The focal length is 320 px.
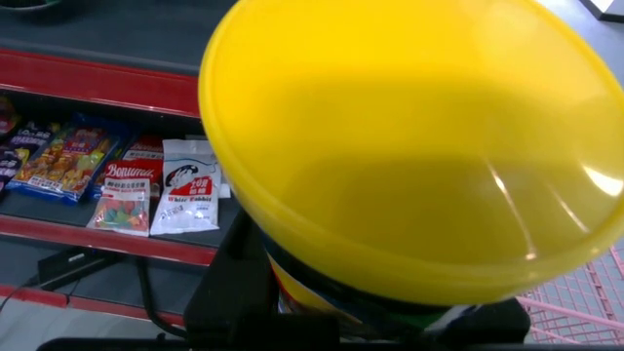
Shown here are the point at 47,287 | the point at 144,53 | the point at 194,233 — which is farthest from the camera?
the point at 47,287

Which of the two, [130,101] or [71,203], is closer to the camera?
[130,101]

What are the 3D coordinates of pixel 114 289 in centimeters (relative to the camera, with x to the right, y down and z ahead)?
(-59.2, 34.4, 97.3)

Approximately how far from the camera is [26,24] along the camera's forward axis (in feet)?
1.152

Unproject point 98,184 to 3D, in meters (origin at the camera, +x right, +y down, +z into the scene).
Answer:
(-0.459, 0.018, 0.698)

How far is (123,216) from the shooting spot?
65.7 centimetres

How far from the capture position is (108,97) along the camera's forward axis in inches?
13.13

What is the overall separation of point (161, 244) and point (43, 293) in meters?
0.624

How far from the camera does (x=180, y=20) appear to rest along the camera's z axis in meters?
0.383

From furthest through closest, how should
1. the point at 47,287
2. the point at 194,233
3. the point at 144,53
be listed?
the point at 47,287 → the point at 194,233 → the point at 144,53

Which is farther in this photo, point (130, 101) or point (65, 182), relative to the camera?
point (65, 182)

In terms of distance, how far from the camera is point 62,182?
26.72 inches

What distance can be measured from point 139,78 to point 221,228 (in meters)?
0.403

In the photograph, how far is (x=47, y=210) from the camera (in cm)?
66.8

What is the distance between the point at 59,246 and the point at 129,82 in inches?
37.47

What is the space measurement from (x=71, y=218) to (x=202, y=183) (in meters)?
0.273

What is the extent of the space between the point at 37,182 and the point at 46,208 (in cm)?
5.8

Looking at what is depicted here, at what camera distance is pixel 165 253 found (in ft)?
2.179

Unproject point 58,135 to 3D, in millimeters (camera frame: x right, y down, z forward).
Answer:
(-591, -98, 752)

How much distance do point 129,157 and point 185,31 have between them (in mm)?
469

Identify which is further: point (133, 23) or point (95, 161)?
point (95, 161)

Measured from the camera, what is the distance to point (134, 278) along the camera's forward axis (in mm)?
991

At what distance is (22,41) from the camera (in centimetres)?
33.1
